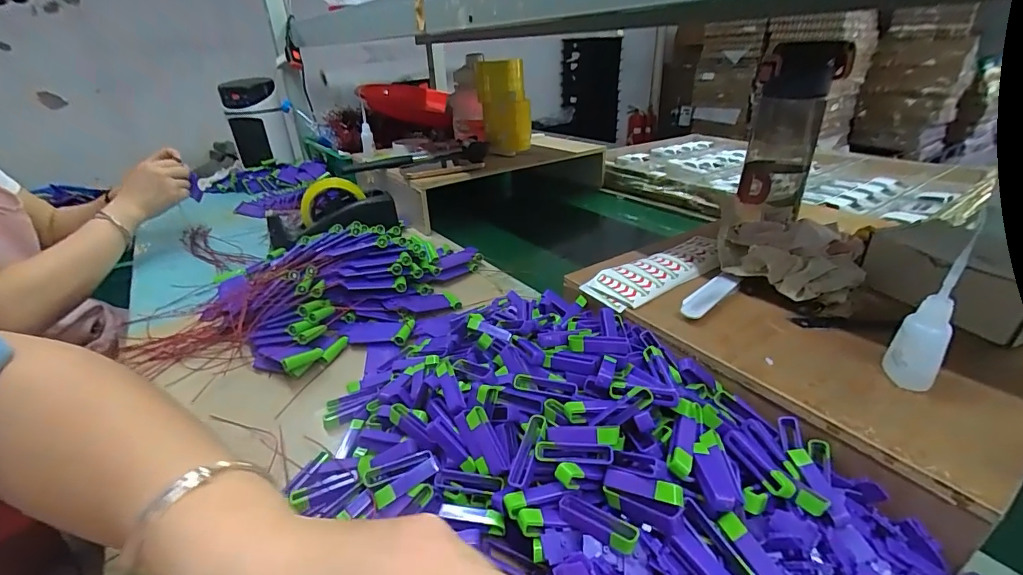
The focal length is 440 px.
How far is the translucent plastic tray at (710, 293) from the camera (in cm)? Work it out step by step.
Edges: (683, 316), (733, 275)
Actual size: about 6.2 cm
Apparent size = sqrt((733 - 683)^2 + (316 - 275)^2) = 65 px
Distance from the camera = focal length * actual size / apparent size = 440 * 6.2 / 65 = 42.0 cm
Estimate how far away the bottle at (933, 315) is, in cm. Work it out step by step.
Edges: (985, 207), (905, 390)
Actual size: about 13.2 cm
Apparent size = sqrt((985 - 905)^2 + (390 - 207)^2) = 200 px
Distance from the camera = focal length * actual size / apparent size = 440 * 13.2 / 200 = 29.0 cm
